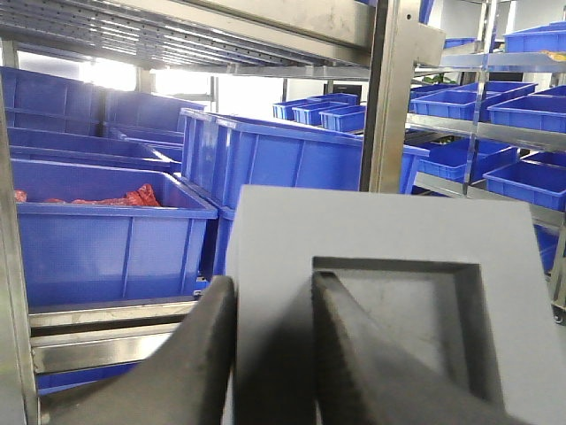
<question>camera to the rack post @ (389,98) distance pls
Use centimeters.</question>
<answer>76.6 cm</answer>
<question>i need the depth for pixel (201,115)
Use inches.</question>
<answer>35.8 in</answer>
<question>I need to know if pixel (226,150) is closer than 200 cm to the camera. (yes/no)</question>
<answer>yes</answer>
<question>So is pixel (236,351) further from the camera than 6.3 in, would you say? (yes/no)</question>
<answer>no</answer>
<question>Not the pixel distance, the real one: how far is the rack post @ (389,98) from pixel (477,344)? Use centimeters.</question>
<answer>68.6 cm</answer>
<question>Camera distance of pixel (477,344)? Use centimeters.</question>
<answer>12.8 cm</answer>
